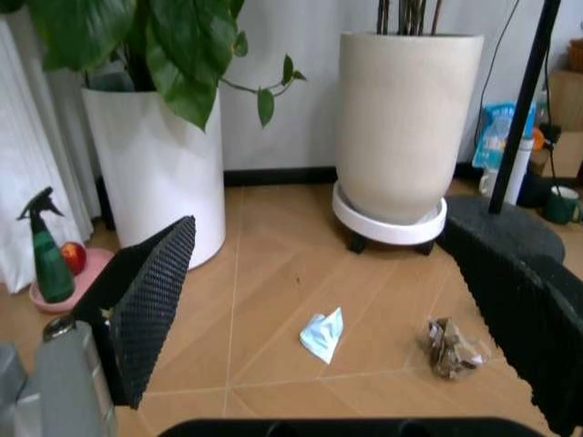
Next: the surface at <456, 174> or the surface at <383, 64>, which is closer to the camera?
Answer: surface at <383, 64>
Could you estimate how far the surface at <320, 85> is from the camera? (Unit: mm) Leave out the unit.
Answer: 1254
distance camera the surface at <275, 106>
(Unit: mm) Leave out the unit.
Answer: 1271
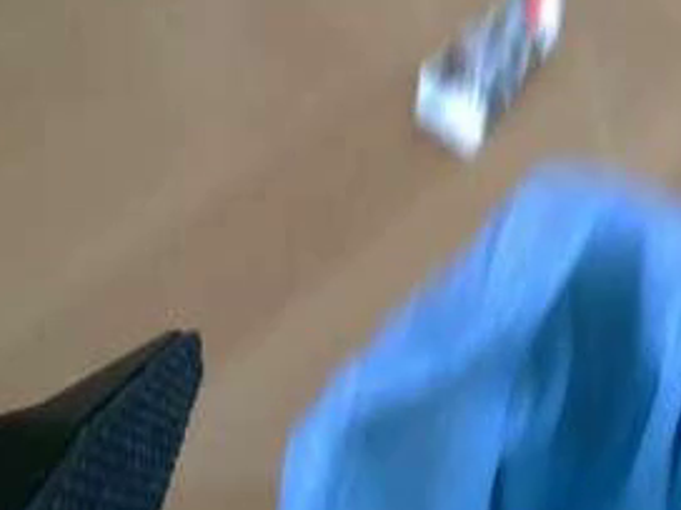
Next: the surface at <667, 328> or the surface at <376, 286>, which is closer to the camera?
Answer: surface at <667, 328>
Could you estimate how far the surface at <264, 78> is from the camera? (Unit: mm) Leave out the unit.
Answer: 854
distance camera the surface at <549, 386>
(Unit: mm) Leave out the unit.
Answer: 331
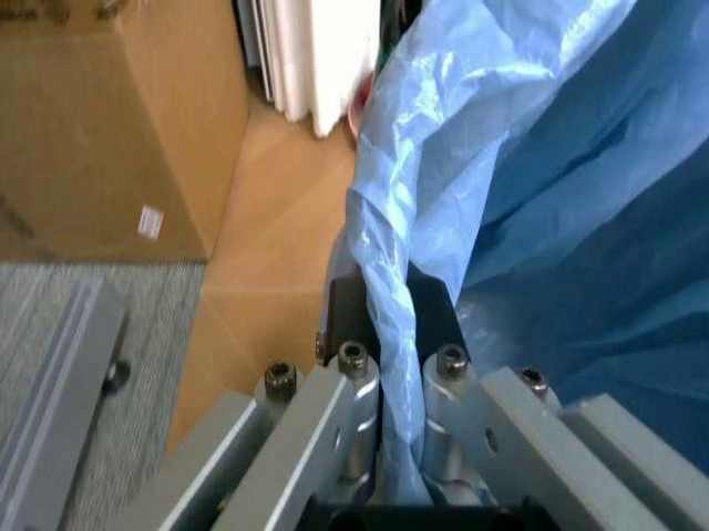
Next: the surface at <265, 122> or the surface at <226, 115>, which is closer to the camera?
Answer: surface at <226, 115>
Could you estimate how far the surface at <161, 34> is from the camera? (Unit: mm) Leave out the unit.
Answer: 432
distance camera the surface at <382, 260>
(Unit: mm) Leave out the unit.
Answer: 95
